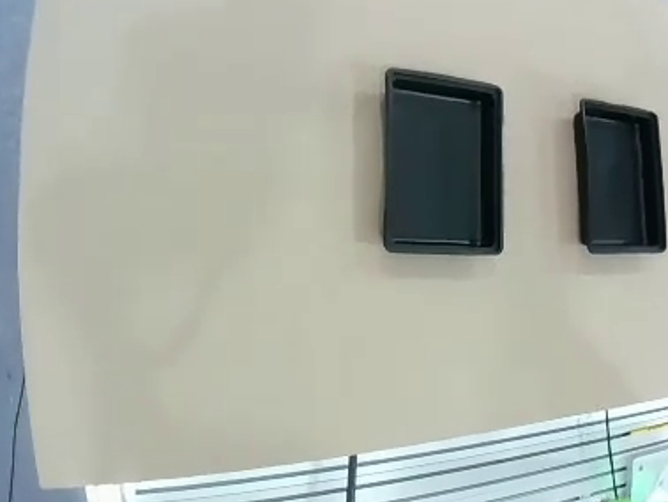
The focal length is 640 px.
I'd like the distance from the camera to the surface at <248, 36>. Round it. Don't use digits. sixty-two centimetres
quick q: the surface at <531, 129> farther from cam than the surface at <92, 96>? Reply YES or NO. YES
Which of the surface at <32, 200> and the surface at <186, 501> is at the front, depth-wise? the surface at <32, 200>
